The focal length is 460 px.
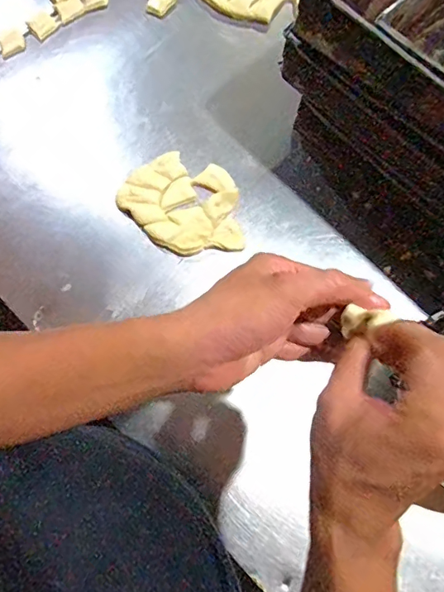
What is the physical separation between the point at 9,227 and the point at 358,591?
0.54 m

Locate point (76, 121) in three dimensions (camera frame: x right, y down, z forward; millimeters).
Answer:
(-212, -254, 642)

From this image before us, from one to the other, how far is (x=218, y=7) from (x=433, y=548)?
787mm

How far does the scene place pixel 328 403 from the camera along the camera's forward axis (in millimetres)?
287

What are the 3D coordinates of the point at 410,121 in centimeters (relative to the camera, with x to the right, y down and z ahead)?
(22.7, -21.4, 57.0)

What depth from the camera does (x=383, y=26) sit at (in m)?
0.46

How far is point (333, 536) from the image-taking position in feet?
0.92

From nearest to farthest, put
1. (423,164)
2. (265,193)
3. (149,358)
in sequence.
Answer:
1. (149,358)
2. (423,164)
3. (265,193)

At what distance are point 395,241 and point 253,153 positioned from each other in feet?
0.75

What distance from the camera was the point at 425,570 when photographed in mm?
536

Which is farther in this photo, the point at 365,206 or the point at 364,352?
the point at 365,206

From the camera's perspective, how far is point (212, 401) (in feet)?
1.83

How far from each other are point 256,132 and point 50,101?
309 mm

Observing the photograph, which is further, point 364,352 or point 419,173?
point 419,173

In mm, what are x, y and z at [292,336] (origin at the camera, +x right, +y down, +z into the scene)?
(49, 27, 337)

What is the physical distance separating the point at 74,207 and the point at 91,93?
0.631 ft

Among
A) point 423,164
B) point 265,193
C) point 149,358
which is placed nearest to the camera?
point 149,358

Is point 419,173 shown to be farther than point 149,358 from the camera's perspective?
Yes

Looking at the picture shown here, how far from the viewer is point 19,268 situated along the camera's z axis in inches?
22.76

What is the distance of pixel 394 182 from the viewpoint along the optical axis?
0.60 meters

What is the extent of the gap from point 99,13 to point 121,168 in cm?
29.9

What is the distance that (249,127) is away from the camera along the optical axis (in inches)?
26.23

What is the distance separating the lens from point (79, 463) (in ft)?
1.21
